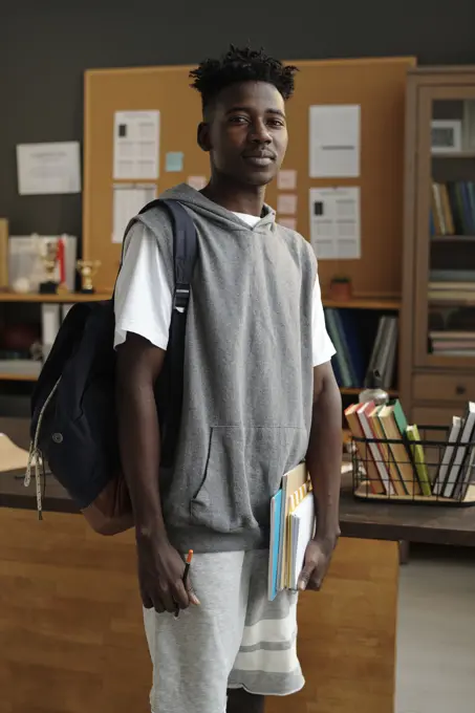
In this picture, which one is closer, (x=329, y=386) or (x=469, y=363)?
(x=329, y=386)

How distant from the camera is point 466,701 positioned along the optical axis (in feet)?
8.08

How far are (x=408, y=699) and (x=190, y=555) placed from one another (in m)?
1.46

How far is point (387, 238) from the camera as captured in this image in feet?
13.8

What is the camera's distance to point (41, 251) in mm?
4434

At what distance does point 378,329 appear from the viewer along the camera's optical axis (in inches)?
160

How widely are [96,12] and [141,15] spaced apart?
0.80 ft

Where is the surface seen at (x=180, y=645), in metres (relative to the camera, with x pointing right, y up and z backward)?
(-0.09, -0.44, -1.34)

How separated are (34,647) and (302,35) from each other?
3.31m

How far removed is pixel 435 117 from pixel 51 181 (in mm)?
2004

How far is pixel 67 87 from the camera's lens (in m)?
4.58

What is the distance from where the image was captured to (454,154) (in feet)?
12.5

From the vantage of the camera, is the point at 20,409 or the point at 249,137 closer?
the point at 249,137

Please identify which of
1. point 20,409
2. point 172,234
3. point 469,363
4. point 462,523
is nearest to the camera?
point 172,234

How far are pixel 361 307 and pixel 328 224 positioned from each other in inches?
18.9

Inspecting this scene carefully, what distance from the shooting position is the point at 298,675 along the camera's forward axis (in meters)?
1.48

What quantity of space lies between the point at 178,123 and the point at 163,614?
11.3ft

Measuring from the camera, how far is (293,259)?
146 cm

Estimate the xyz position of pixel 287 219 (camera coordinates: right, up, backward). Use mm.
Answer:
(245, 666, -4293)

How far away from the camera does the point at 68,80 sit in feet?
15.0

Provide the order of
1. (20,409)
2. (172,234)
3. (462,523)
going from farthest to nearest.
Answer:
(20,409) → (462,523) → (172,234)

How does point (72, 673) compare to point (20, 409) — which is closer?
point (72, 673)

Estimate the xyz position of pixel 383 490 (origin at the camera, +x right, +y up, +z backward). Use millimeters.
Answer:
(301, -277, -1823)
